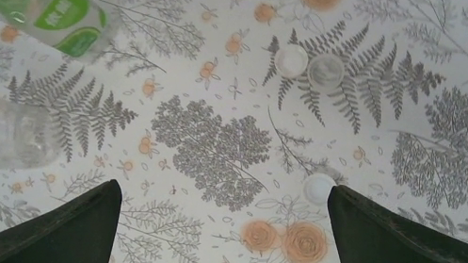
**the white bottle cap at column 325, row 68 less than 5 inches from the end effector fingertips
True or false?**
false

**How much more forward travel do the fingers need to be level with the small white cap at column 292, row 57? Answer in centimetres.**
19.8 centimetres

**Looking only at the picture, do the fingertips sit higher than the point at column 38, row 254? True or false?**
true

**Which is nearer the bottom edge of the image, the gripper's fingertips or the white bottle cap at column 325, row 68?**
the gripper's fingertips

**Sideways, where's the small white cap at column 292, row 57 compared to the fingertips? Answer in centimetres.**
6.0 centimetres right

